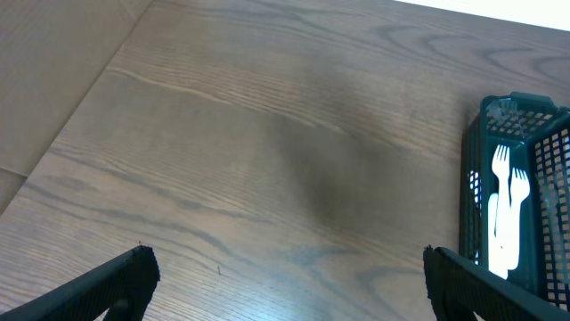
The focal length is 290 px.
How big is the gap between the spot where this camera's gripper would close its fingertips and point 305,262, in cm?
34.9

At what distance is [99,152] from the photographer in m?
0.513

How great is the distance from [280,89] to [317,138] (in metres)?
0.123

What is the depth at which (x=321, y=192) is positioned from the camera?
0.462 metres

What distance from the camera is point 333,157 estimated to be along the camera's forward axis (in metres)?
0.484

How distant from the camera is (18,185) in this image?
49.6cm

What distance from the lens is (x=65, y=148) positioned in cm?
52.0

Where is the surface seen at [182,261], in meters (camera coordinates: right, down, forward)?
(-0.158, 0.152, 0.434)

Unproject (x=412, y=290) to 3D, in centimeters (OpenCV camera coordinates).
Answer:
(17.7, 18.1, 40.1)

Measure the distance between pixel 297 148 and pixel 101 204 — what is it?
1.107 feet

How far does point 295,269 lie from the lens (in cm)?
42.1

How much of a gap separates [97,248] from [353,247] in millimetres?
395

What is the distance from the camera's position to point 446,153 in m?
0.475

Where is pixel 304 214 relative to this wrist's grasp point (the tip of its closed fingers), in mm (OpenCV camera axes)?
(28, 49, 355)

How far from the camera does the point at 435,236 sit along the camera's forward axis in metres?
0.427

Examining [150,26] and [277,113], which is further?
[150,26]

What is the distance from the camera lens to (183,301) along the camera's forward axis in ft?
1.355

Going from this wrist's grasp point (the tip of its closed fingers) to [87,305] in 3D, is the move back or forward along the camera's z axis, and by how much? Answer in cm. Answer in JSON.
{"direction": "back", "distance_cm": 3.0}

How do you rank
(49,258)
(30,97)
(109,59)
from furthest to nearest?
(109,59) > (30,97) > (49,258)

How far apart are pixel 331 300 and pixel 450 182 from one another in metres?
0.260

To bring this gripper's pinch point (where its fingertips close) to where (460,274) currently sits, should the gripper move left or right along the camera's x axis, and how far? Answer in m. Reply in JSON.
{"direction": "right", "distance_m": 0.047}

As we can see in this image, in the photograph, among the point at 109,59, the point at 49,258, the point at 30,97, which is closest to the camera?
the point at 49,258

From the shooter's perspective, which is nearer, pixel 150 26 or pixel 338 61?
pixel 338 61

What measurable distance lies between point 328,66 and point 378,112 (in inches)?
5.32

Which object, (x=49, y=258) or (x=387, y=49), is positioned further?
(x=387, y=49)

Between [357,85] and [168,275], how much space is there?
0.450 metres

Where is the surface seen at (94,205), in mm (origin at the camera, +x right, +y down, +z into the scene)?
(-318, 74, 475)
